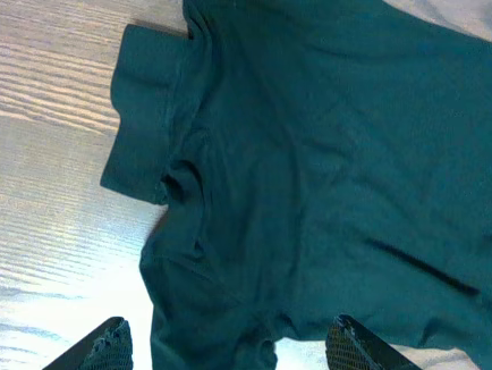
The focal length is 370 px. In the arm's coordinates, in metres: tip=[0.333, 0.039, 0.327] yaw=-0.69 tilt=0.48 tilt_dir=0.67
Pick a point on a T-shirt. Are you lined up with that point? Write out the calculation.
T-shirt: at (355, 145)
Going straight down, the gripper lands at: (198, 238)
Offset right in the image: about 0.189 m
Offset up in the image: about 0.112 m
Image right, in the arm's axes = (cos(yaw), sin(yaw)) = (cos(-0.69), sin(-0.69)) = (0.771, -0.637)
Image up, in the arm's axes = (-sin(yaw), cos(yaw)) = (0.637, 0.771)
Move = offset right * image right + offset up * image up = 0.189 * (0.771, -0.637) + 0.112 * (0.637, 0.771) = (0.217, -0.034) m
Target = tip + move = (0.333, 0.039) + (0.217, -0.034) = (0.550, 0.005) m
Length of the move = sqrt(0.217^2 + (-0.034)^2) = 0.220 m
Lined up (within 0.02 m)? 0.220 >= 0.02, so no
